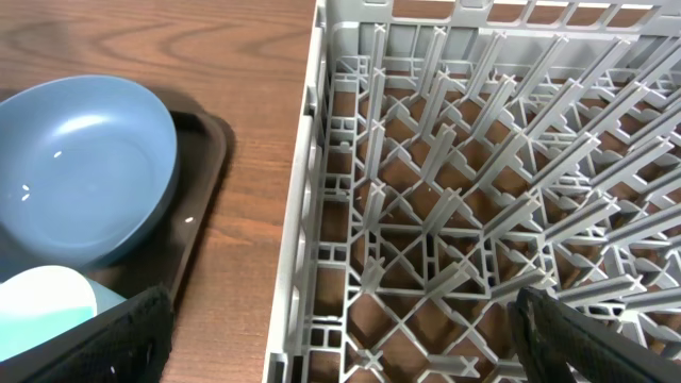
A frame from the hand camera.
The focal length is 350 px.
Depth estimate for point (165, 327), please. 0.090 meters
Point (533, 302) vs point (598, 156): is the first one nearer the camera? yes
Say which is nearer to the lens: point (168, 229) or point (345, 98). point (168, 229)
